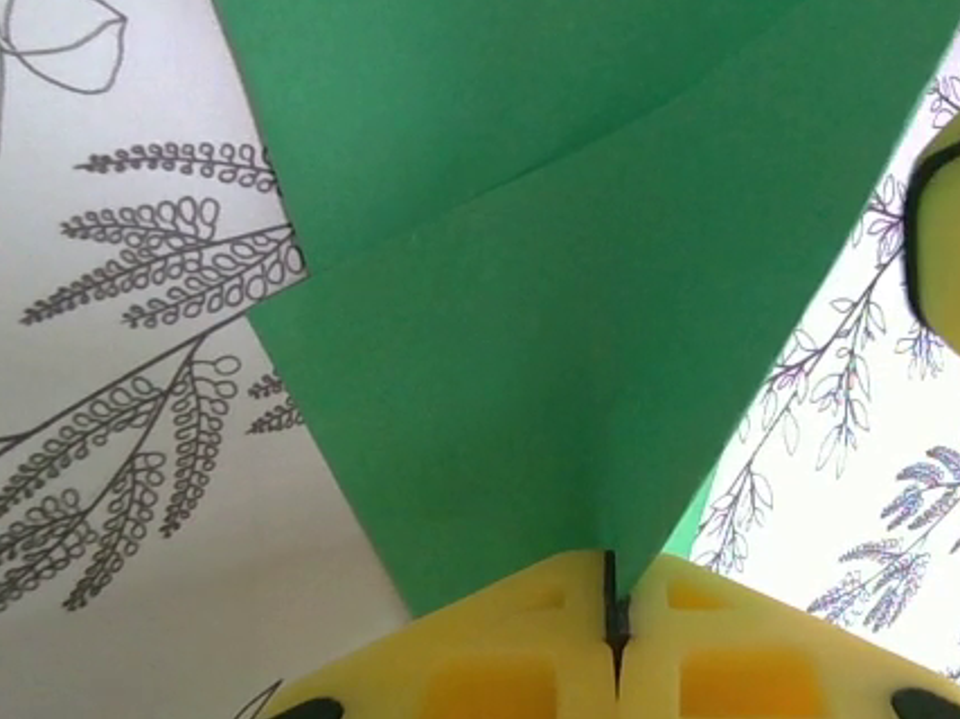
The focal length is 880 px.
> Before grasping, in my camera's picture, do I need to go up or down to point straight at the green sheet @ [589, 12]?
up
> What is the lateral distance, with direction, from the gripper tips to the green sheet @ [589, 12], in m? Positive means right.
-0.003
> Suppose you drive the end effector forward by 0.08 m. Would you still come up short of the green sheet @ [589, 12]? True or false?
False
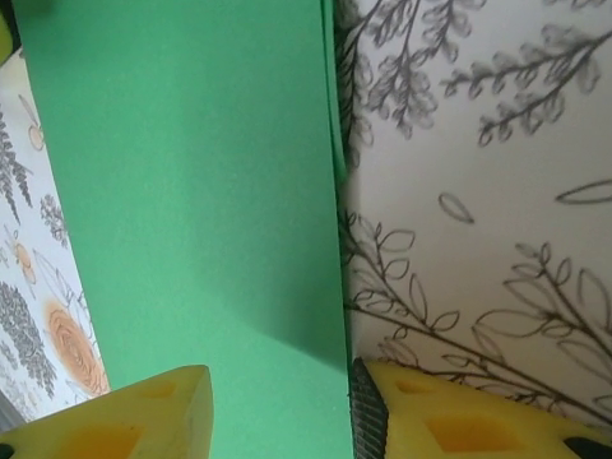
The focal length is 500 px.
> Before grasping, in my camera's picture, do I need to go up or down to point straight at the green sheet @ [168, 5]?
up
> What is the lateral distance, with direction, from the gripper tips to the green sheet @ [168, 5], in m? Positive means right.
-0.021
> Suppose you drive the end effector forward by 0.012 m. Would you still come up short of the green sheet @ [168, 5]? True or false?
True
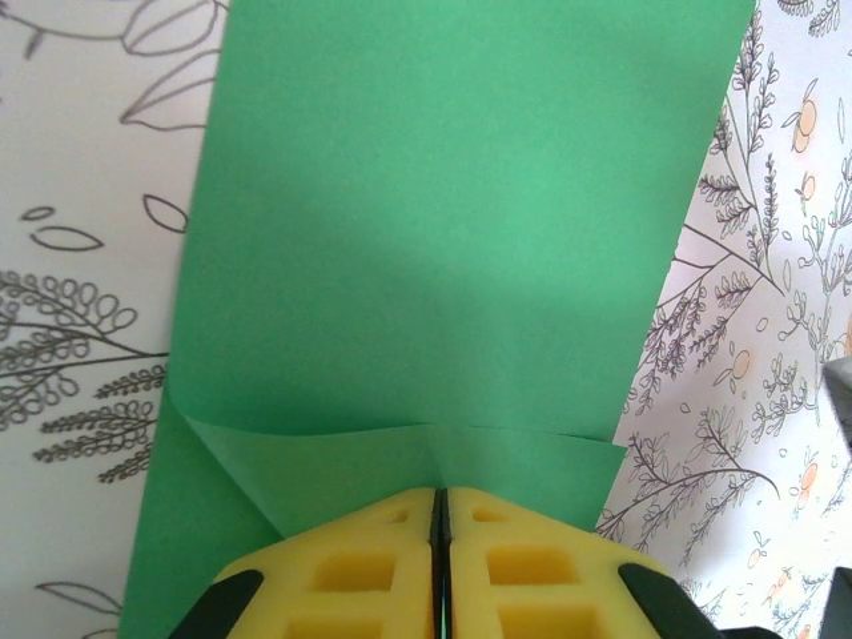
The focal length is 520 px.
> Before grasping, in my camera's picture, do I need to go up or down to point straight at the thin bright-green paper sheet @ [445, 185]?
up
